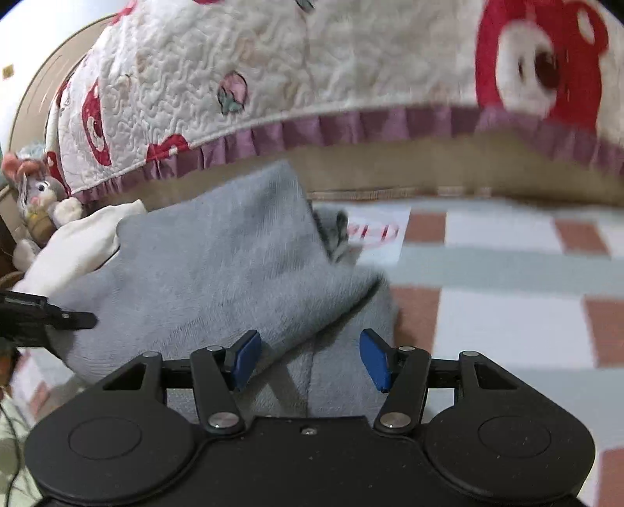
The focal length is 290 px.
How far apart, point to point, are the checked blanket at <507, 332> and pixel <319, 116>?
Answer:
34.2 cm
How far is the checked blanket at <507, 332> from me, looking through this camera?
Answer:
17.7 cm
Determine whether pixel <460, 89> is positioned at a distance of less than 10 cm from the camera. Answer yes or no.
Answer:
no
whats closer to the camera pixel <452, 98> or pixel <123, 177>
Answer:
pixel <452, 98>
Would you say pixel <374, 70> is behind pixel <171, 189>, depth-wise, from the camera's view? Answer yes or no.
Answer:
no
